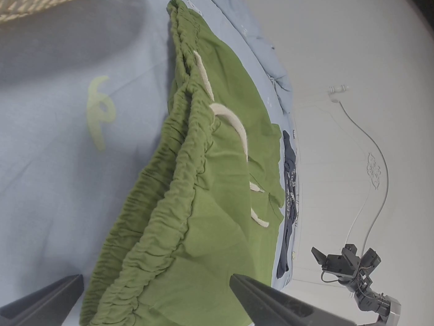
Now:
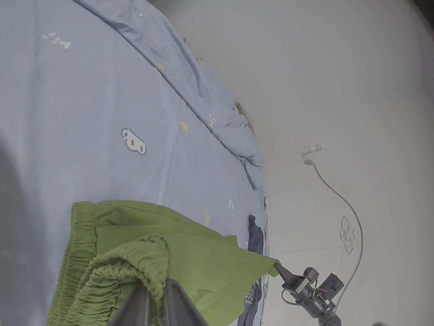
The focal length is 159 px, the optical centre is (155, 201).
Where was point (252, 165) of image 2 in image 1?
[281, 88]
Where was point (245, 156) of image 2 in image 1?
[275, 77]
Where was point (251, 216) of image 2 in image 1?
[285, 132]
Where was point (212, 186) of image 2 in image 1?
[252, 74]
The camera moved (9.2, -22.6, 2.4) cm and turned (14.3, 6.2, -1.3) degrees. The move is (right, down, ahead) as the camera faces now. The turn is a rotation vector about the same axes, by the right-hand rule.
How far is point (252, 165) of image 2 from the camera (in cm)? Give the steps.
In image 1: (281, 88)
Lens distortion: too large to triangulate
Depth ~ 78.5 cm
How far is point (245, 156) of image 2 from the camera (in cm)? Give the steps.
In image 1: (275, 77)
Lens distortion: too large to triangulate
Depth ~ 72.7 cm
